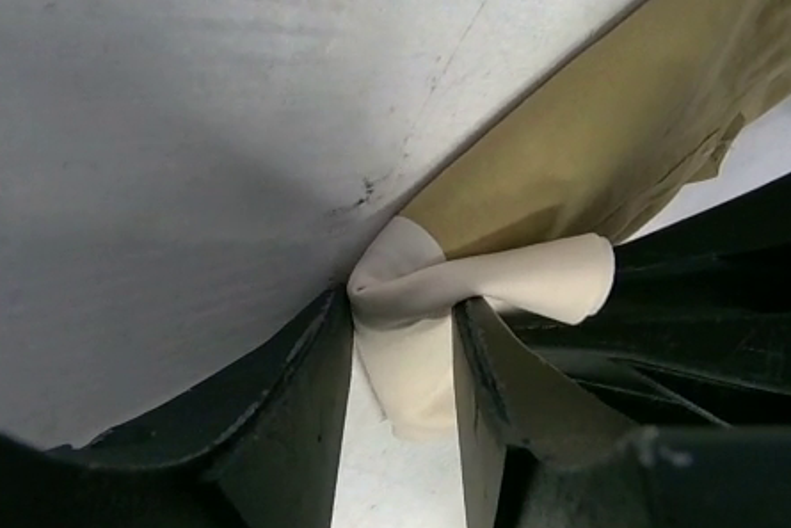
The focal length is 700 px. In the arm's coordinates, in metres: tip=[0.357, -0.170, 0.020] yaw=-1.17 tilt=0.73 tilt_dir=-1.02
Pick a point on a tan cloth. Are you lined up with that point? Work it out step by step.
Tan cloth: at (639, 120)
Where the gripper would land if it went straight down: (401, 298)
Offset right in the image ≈ 0.075 m
Offset up in the image ≈ 0.012 m
Image right, in the arm's axes = (cos(yaw), sin(yaw)) = (cos(-1.17), sin(-1.17)) = (0.390, -0.921)
Image up, in the arm's axes = (-sin(yaw), cos(yaw)) = (0.921, 0.390)
Move = offset right × image right + offset up × image up = 0.075 × (0.390, -0.921) + 0.012 × (0.921, 0.390) = (0.040, -0.064) m
Target = tip + move = (0.357, -0.170) + (0.040, -0.064) = (0.397, -0.234) m
Distance to move = √(0.040² + (-0.064)²) = 0.075 m
Lined up (within 0.02 m)? 0.075 ≥ 0.02, so no
